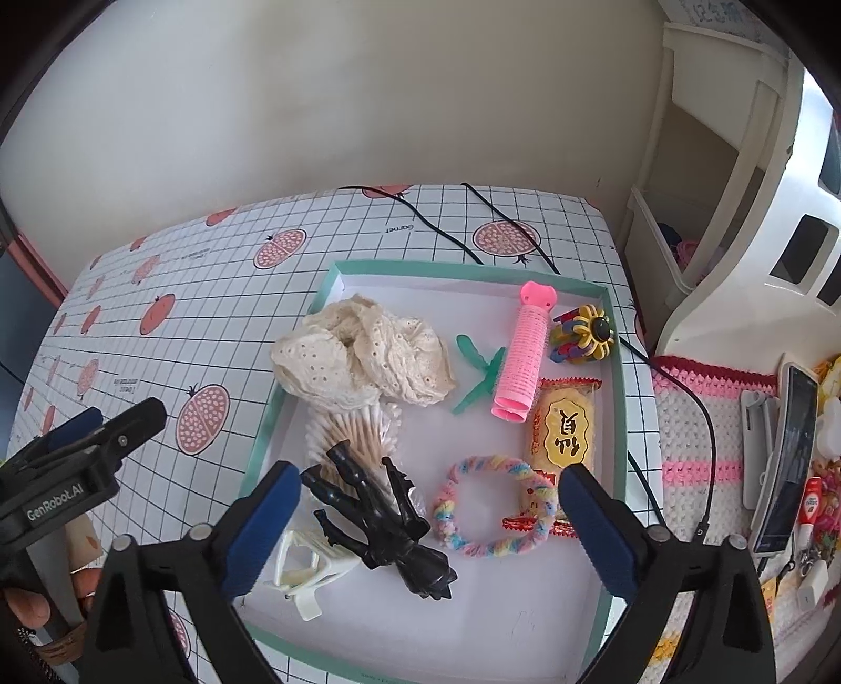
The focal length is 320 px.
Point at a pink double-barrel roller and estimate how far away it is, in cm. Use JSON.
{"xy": [521, 369], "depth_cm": 18.1}
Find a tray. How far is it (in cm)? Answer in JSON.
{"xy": [526, 618], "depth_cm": 14.8}
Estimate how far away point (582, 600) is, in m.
0.148
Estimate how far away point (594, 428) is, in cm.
17.7
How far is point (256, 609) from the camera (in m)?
0.158
